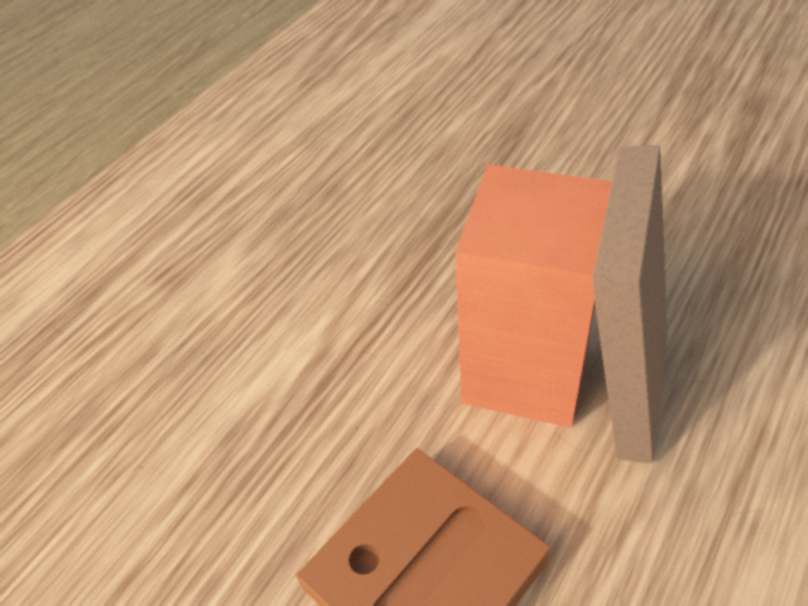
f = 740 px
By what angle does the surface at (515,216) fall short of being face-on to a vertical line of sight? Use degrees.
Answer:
0 deg
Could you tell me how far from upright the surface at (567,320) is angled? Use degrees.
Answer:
0 deg
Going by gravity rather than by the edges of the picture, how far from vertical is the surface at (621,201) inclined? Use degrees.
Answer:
78 deg
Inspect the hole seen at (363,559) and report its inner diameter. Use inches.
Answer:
0.6 inches
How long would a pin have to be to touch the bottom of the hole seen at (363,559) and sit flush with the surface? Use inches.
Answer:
0.5 inches
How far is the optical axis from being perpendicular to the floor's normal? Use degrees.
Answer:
50 deg
